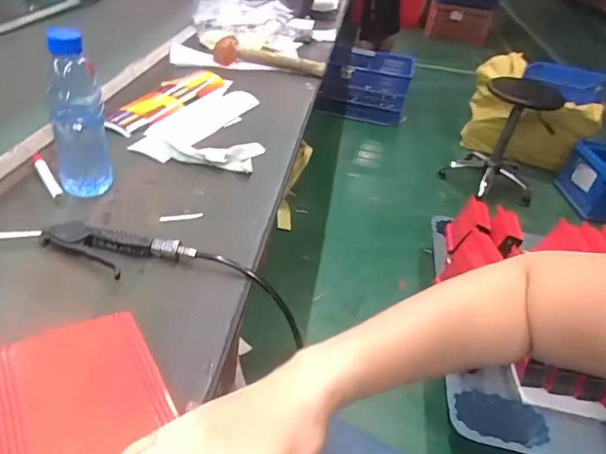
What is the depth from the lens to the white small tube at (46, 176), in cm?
67.0
